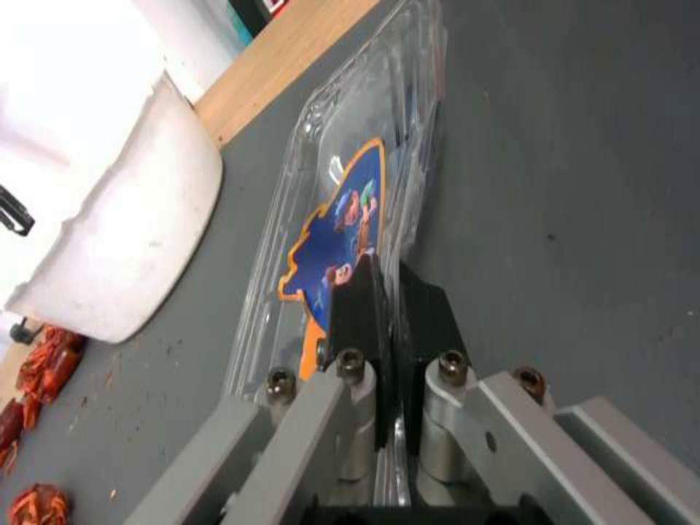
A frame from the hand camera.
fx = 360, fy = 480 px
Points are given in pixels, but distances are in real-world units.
[request] What is the Euclidean distance between the point at (x=459, y=456) and the point at (x=566, y=145)?
[reply] It's about 107 mm.
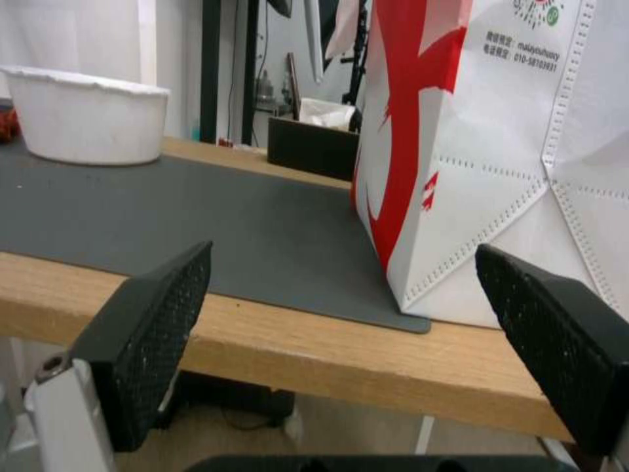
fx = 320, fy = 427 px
[request] What is the Euclidean distance between the point at (x=599, y=271) and the point at (x=237, y=35)?
[reply] It's about 1220 mm.
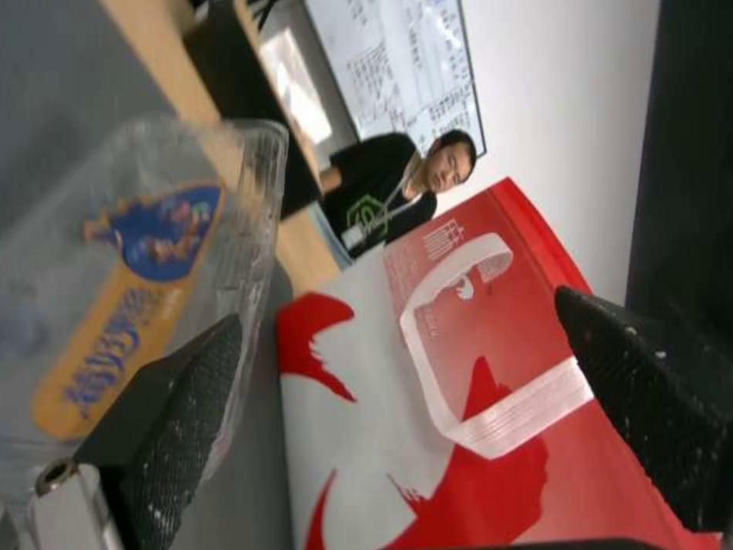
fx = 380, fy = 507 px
[request] What is the Euclidean distance between the point at (x=541, y=101) and the point at (x=458, y=139)?
[reply] It's about 1410 mm.
